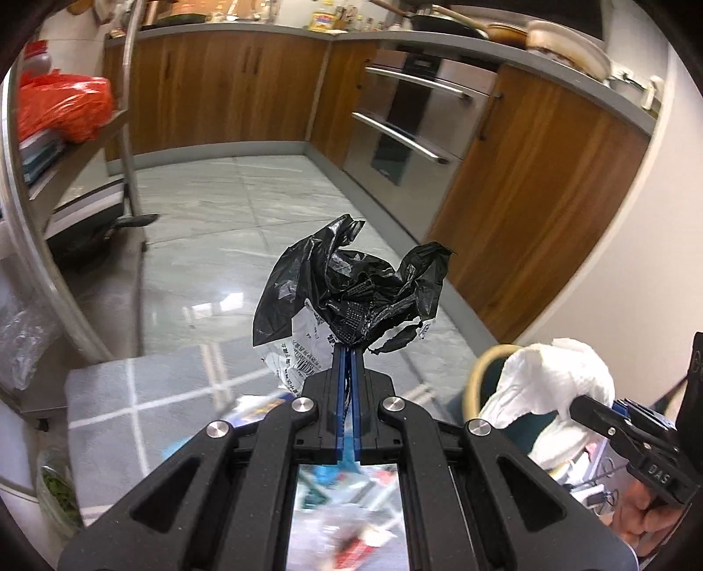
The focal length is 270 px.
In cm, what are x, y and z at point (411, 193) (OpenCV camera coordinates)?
(21.0, -31.2, 84.0)

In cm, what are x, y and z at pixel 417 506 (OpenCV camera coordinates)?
(1.5, 4.6, 4.2)

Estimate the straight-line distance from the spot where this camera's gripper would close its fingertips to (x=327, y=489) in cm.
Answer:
18.1

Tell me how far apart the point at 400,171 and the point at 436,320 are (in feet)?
1.678

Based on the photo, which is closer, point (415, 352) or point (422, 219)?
point (415, 352)

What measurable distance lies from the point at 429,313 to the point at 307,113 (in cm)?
157.3

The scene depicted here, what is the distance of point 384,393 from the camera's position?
3.41 inches

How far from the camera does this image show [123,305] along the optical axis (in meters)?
0.424

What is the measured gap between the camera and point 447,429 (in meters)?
0.072

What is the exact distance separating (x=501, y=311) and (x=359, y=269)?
643 millimetres

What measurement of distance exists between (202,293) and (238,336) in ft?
0.561

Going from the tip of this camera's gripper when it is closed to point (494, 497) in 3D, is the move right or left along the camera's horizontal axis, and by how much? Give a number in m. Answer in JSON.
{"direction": "right", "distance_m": 0.032}

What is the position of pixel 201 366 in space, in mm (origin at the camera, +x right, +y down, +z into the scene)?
(-183, 98, 294)

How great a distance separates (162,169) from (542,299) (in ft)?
5.402

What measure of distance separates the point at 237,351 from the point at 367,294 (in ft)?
0.863

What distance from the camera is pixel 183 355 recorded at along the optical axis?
294 millimetres

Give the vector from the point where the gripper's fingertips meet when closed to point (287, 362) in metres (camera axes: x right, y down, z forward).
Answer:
(-0.031, 0.003, 0.001)

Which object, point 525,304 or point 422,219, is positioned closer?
point 525,304

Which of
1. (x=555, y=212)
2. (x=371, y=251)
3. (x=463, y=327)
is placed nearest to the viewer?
(x=555, y=212)

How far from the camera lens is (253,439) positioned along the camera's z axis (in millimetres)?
69

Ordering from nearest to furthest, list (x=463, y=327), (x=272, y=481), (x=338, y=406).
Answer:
1. (x=272, y=481)
2. (x=338, y=406)
3. (x=463, y=327)

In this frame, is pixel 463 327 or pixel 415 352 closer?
pixel 415 352

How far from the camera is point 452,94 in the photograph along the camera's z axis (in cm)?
58.6

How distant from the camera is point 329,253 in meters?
0.132

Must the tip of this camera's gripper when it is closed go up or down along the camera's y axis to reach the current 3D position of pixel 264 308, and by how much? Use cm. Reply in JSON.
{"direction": "up", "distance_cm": 2.4}

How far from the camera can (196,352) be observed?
0.304 meters

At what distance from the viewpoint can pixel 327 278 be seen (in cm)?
12.6
